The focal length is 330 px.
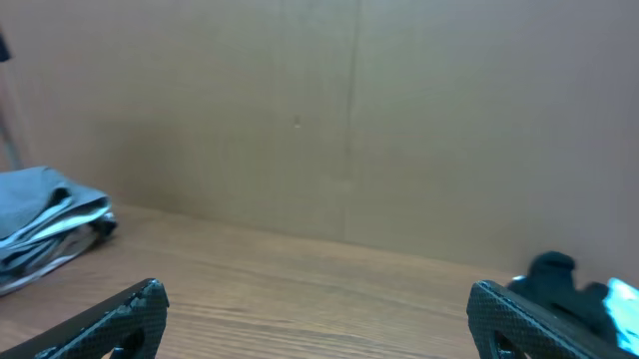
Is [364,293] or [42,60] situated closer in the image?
[364,293]

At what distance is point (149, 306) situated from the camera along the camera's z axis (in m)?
0.086

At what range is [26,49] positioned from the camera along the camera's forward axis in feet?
2.399

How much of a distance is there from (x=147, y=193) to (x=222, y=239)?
253 millimetres

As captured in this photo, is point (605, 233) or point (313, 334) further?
point (605, 233)

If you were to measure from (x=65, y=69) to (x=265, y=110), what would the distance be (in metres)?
0.486

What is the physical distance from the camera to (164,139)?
0.711 meters

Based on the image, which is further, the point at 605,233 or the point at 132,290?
the point at 605,233

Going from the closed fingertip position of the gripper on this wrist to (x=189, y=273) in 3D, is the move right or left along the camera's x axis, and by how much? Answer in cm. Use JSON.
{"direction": "left", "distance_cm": 21.3}

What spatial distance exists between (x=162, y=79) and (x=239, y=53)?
18.5cm

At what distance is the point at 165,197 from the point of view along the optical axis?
76.1cm

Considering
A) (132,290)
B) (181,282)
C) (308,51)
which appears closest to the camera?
(132,290)

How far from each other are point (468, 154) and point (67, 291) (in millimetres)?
675

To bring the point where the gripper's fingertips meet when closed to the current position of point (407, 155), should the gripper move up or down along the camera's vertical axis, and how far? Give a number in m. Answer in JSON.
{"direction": "up", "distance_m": 0.077}

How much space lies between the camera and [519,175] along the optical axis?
552mm

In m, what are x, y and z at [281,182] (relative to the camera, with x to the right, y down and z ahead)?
(-0.073, 0.010, 0.671)

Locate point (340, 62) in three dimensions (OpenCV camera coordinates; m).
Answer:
(0.043, -0.204, 0.570)

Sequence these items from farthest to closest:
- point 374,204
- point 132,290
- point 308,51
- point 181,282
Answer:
point 374,204, point 308,51, point 181,282, point 132,290

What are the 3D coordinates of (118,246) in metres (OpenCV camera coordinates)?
(-0.377, 0.131, 0.612)

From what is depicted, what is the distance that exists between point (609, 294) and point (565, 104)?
0.299 metres

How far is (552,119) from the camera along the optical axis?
51.5cm

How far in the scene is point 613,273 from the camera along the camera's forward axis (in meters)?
0.556

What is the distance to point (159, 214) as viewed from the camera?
766mm

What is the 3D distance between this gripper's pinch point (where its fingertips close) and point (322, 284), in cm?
45.7

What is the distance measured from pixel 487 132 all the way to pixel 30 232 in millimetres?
753

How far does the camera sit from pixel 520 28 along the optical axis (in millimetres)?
488

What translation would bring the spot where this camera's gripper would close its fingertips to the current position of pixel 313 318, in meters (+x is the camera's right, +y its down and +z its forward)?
(-0.005, 0.162, 0.358)
